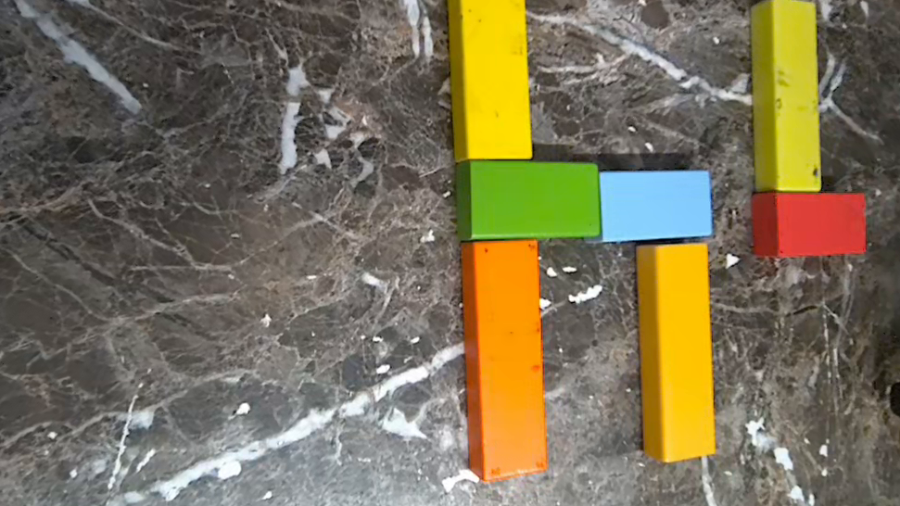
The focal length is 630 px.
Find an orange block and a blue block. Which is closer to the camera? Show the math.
Orange block: at (500, 267), depth ≈ 25.1 cm
Blue block: at (654, 205), depth ≈ 27.7 cm
Depths: 25.1 < 27.7
Closer: orange block
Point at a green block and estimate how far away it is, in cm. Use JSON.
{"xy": [513, 197], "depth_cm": 25.3}
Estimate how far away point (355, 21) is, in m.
0.248
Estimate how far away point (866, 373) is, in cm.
33.9
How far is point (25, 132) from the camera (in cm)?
20.9
